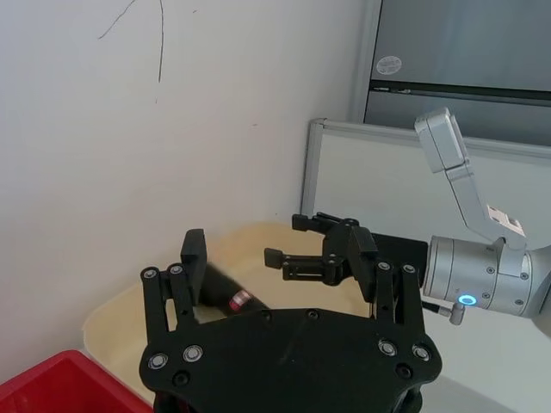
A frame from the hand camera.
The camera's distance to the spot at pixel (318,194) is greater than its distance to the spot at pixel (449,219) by 5.3 in.
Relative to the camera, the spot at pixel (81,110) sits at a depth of 13.7 in.
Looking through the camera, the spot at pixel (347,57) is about 34.9 in away.
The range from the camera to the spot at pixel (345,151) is 30.2 in.
